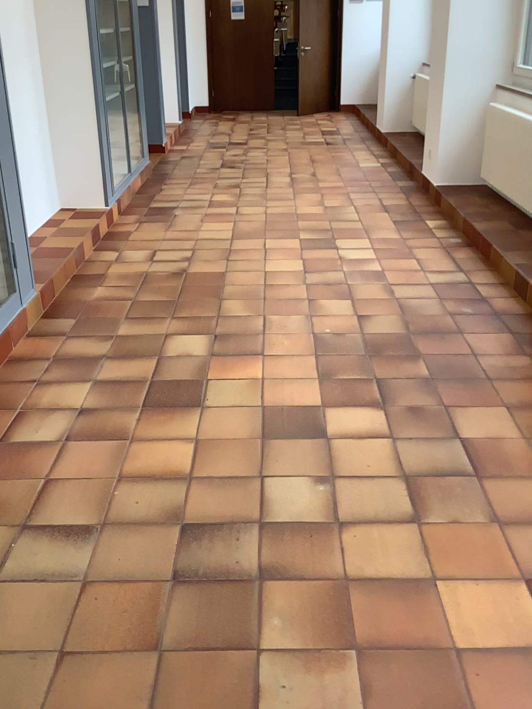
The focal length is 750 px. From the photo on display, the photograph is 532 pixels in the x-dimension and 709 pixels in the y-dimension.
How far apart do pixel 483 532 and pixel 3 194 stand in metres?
2.71

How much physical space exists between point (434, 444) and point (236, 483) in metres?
0.76

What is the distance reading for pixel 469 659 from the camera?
1.87 meters

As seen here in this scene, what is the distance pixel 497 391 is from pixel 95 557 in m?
1.81

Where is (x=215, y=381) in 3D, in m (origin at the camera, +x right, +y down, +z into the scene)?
(-0.22, 0.12, 3.27)

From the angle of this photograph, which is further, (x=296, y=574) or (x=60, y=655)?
(x=296, y=574)

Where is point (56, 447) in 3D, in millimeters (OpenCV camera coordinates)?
(-772, 344, 2778)

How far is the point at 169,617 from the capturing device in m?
2.01

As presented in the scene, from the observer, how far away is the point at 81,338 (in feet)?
12.1

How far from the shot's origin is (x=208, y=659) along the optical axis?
188 cm

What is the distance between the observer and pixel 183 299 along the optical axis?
4.19m

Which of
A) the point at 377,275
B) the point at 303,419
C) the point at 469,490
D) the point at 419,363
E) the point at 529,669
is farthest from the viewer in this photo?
the point at 377,275

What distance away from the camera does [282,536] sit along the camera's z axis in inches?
91.0

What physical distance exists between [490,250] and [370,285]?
3.58 feet

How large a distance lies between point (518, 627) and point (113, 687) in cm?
103

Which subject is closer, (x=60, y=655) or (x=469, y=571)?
(x=60, y=655)

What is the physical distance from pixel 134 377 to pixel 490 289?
7.16 ft

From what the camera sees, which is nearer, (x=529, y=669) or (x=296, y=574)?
(x=529, y=669)

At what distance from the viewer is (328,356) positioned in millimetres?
3495

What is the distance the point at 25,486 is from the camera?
2557mm

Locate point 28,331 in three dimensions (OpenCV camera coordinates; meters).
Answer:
(-1.20, -0.12, 3.79)

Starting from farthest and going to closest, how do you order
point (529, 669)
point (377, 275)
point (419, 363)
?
point (377, 275), point (419, 363), point (529, 669)

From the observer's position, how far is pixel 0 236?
12.2ft
